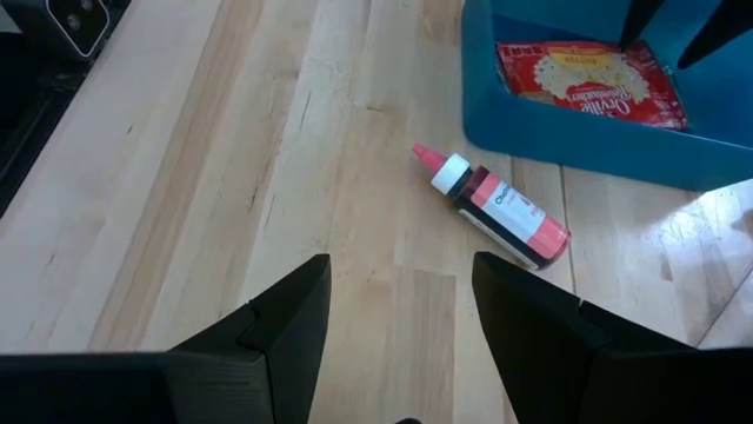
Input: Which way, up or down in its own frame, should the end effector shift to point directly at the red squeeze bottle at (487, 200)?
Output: Move down.
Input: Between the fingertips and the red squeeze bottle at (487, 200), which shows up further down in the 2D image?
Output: The fingertips are further down in the 2D image.
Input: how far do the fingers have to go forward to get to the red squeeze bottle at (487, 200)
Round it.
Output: Something like 14 cm.
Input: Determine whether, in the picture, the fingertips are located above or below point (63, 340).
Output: In the picture, the fingertips are above point (63, 340).
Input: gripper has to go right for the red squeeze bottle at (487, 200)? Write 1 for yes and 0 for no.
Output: 1
